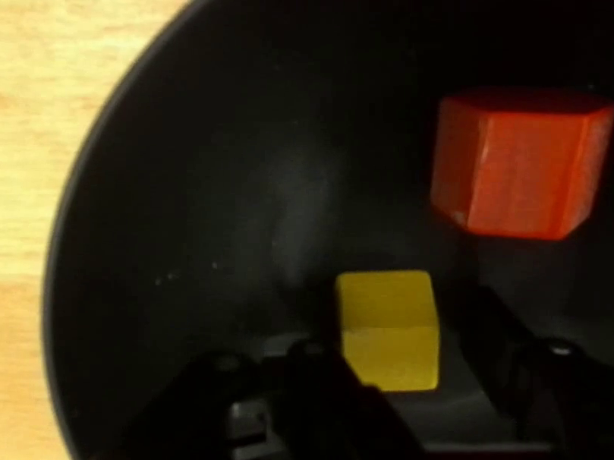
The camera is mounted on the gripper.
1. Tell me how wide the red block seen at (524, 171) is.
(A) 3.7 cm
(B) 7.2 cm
A
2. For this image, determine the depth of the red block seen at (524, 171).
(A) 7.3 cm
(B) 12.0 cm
B
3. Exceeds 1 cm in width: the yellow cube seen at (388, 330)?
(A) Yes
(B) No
A
